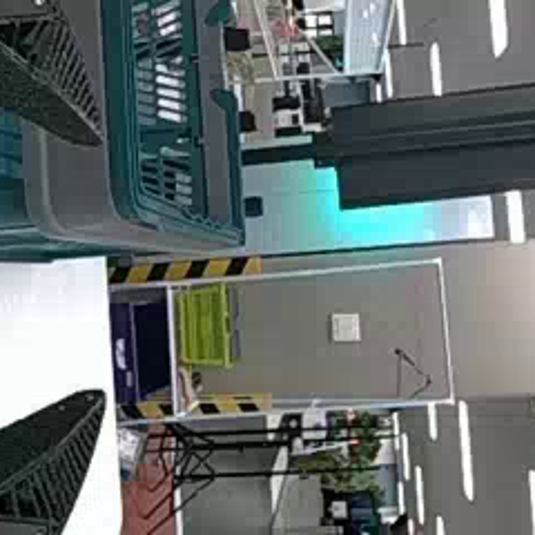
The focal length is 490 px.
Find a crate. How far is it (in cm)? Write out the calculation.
Location: (201, 304)
Opposite edges: (202, 288), (209, 363)
Apparent size = sqrt((209 - 202)**2 + (363 - 288)**2) = 75 px
Real size ~ 31.0 cm
Distance = focal length * real size / apparent size = 490 * 31.0 / 75 = 202.5 cm
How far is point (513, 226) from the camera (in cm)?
376.9
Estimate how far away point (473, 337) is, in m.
2.15
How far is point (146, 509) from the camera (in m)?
2.72
